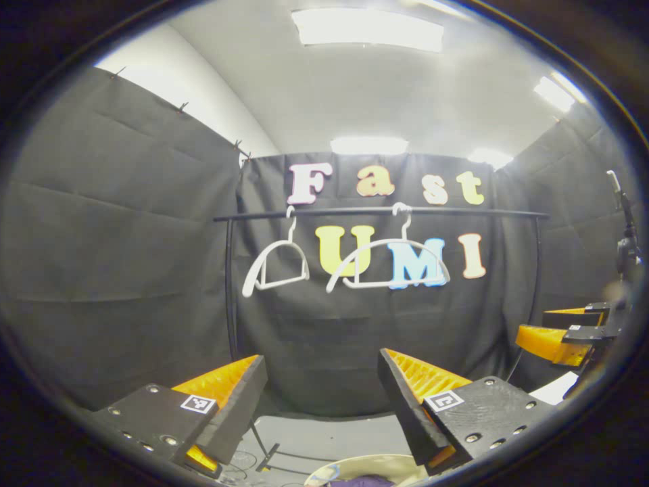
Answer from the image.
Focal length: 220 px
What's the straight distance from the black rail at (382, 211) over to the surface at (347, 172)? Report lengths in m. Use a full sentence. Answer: In the real scene, the black rail at (382, 211) and the surface at (347, 172) are separated by 0.93 meters, point to point.
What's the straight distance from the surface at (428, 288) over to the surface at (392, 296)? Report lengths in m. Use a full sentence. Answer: In the real scene, the surface at (428, 288) and the surface at (392, 296) are separated by 0.21 meters, point to point.
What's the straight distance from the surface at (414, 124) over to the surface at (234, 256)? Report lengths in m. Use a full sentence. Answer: In the real scene, the surface at (414, 124) and the surface at (234, 256) are separated by 2.70 meters, point to point.
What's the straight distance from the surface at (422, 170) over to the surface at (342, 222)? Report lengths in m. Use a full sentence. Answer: In the real scene, the surface at (422, 170) and the surface at (342, 222) are separated by 0.66 meters, point to point.
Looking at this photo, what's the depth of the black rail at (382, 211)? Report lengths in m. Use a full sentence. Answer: Measured from the camera, the black rail at (382, 211) is 0.51 meters away.
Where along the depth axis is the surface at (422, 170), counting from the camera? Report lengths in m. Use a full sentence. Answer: The surface at (422, 170) appears at a camera distance of 1.22 meters.
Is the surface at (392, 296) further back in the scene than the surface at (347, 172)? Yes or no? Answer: No
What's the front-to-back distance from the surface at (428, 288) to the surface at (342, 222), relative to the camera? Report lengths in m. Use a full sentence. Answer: Along the optical axis, the surface at (342, 222) lies beyond the surface at (428, 288) by 0.19 meters.
